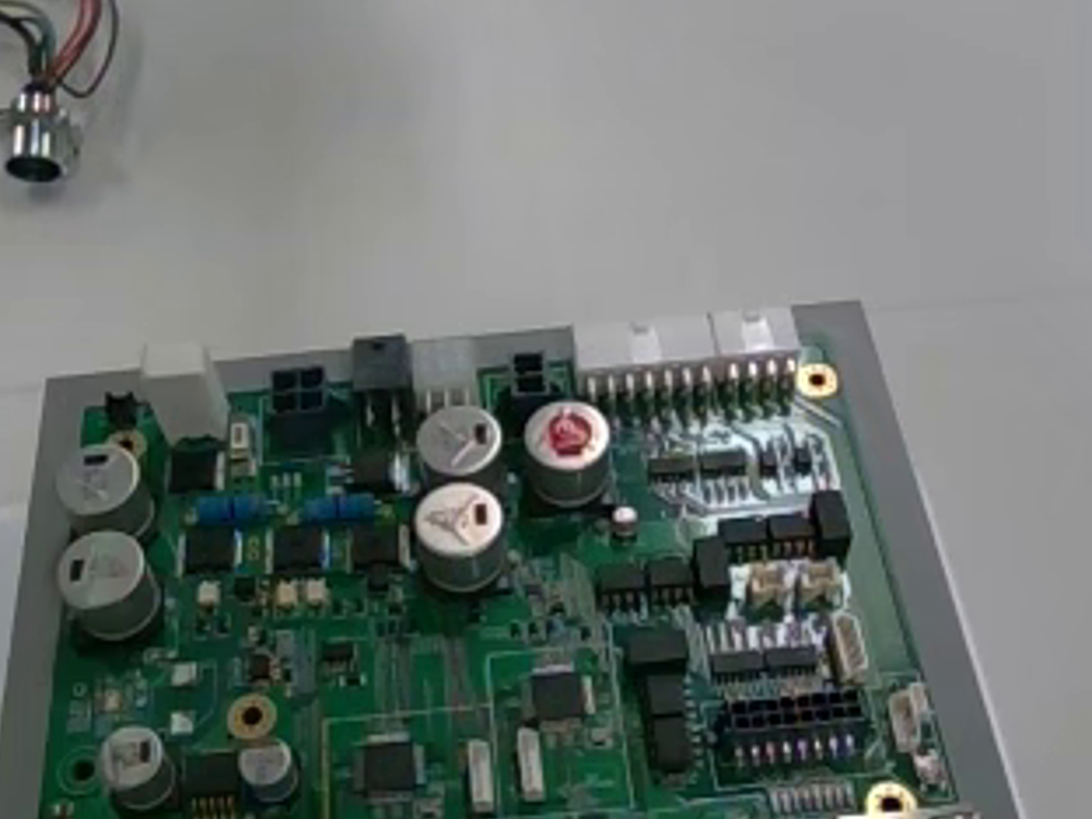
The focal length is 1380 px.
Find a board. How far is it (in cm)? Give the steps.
Pixel: (330, 761)
Opposite edges: (51, 708), (908, 628)
Size in pixels = √((908 - 51)² + (708 - 628)²) = 861 px
Physical size ≈ 17.3 cm
Depth = focal length × physical size / size in pixels = 1380 × 17.3 / 861 = 27.7 cm
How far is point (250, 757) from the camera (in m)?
0.259
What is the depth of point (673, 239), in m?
0.537
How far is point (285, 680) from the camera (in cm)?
27.8
